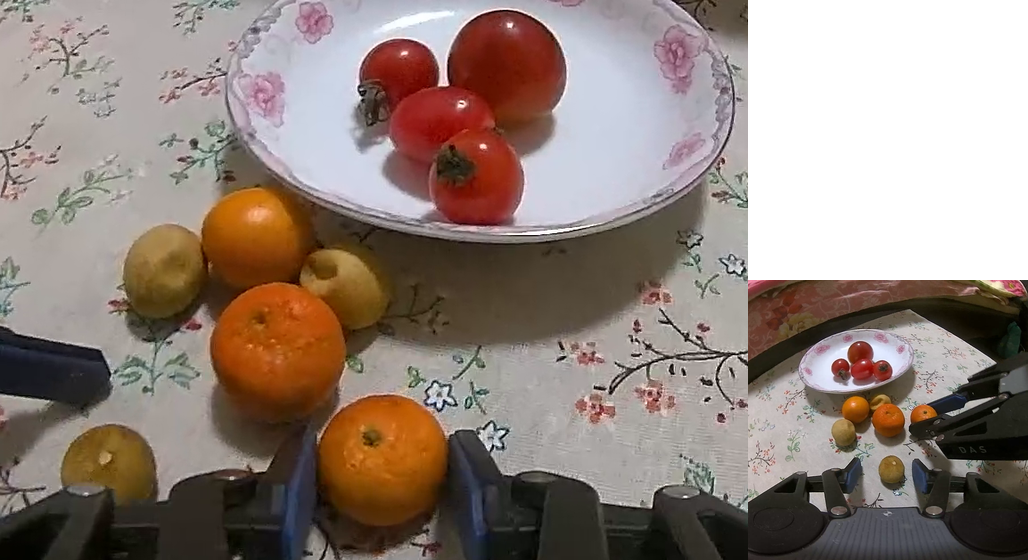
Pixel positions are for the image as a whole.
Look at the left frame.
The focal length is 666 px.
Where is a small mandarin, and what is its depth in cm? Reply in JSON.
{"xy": [383, 457], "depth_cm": 14.3}
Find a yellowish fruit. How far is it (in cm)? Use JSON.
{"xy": [109, 460], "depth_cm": 15.5}
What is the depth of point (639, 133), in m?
0.23
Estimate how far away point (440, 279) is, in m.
0.21
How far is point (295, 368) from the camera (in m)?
0.16
